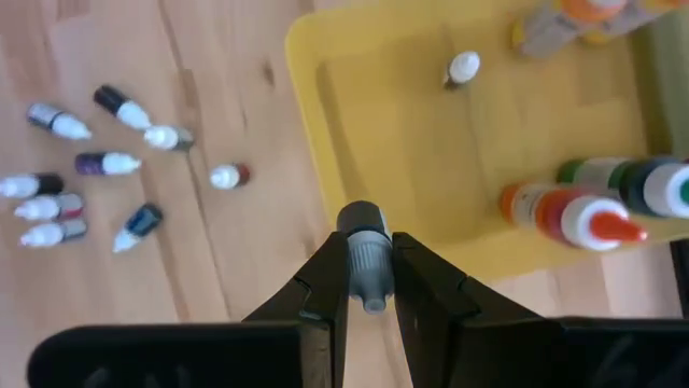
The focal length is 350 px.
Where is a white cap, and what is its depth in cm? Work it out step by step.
Pixel: (665, 184)
Opposite edges: (666, 164), (666, 216)
Apparent span = 216 - 164 = 52 px
Physical span ~ 2.8 cm
Distance = focal length * physical span / apparent span = 350 * 2.8 / 52 = 18.8 cm
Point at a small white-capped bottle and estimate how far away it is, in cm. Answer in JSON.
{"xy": [168, 138], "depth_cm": 25.3}
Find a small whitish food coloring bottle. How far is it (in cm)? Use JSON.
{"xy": [46, 116], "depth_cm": 27.4}
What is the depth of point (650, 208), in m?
0.18
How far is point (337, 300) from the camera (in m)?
0.07
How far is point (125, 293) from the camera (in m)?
0.30
